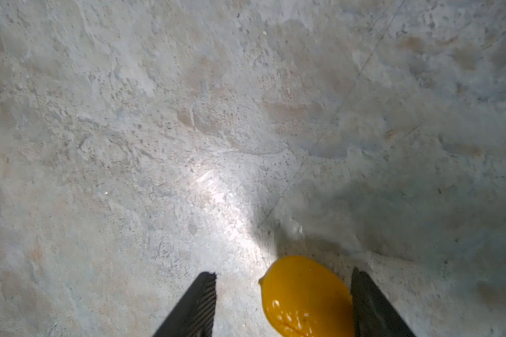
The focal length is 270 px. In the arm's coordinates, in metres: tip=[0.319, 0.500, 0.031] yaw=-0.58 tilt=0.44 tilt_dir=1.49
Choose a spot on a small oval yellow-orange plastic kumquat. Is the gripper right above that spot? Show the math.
Small oval yellow-orange plastic kumquat: pixel (306, 297)
Where the gripper would land: (279, 282)
Offset right in the picture: about 0.010 m
Offset up in the picture: about -0.003 m
Picture right, in the arm's axes = (cos(yaw), sin(yaw)) = (cos(-0.58), sin(-0.58)) = (0.836, -0.548)
Picture up, in the arm's axes = (-sin(yaw), cos(yaw)) = (0.548, 0.836)
Move = offset right * picture right + offset up * picture up = 0.010 * (0.836, -0.548) + (-0.003) * (0.548, 0.836) = (0.007, -0.008) m
Goal = tip + move = (0.319, 0.500) + (0.007, -0.008) = (0.326, 0.492) m
Distance to move = sqrt(0.007^2 + (-0.008)^2) = 0.011 m
Lined up (within 0.02 m)? 0.011 < 0.02, so yes
